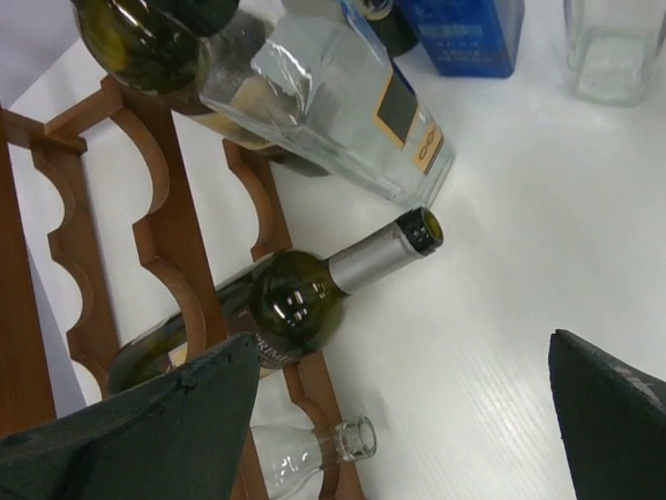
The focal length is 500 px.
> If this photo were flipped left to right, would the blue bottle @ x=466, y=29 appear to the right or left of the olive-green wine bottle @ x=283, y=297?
left
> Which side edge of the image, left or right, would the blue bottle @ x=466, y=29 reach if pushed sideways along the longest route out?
left
